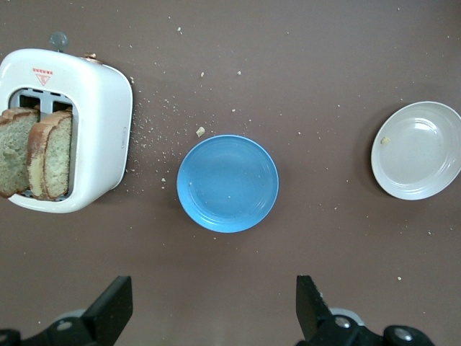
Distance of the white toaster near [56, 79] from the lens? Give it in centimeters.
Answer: 35.7 cm
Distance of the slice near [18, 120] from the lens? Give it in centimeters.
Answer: 34.2 cm
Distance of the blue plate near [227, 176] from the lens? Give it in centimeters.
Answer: 56.4 cm
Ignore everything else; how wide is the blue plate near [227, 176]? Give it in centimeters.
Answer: 19.6 cm
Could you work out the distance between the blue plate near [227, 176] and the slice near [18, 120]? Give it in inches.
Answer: 13.6 in
